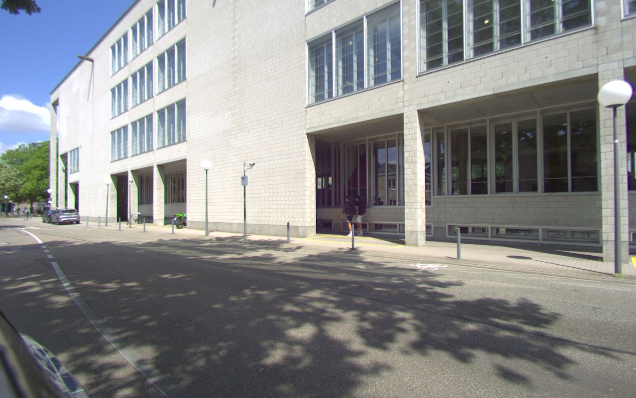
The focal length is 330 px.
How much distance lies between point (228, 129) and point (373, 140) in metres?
8.70

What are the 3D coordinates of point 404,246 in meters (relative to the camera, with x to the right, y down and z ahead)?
(3.31, 1.71, 11.94)

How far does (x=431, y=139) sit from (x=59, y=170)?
2120 inches

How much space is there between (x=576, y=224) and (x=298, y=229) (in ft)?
34.2

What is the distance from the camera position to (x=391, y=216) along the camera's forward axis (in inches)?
598

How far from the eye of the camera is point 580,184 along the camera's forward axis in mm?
11949

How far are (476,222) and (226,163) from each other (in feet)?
44.6

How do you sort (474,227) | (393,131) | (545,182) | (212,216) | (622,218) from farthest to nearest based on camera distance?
(212,216) → (393,131) → (474,227) → (545,182) → (622,218)

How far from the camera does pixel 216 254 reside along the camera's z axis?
35.1ft

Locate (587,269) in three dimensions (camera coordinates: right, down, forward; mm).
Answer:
(6203, 1567, 7460)

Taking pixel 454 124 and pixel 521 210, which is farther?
pixel 454 124

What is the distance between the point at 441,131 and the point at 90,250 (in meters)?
14.7

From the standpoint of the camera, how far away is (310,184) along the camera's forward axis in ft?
50.3

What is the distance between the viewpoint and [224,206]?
1967 cm

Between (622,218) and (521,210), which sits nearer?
(622,218)

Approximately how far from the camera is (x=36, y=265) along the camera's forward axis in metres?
8.91

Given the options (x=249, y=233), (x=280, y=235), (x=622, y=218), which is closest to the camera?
(x=622, y=218)

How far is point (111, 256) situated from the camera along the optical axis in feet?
34.0

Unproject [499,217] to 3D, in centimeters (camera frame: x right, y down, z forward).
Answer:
(691, 69, 1227)

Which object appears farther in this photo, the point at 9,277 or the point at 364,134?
the point at 364,134

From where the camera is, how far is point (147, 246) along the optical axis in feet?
45.4

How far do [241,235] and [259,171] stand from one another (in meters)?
3.57

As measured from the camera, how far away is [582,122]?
1440 cm
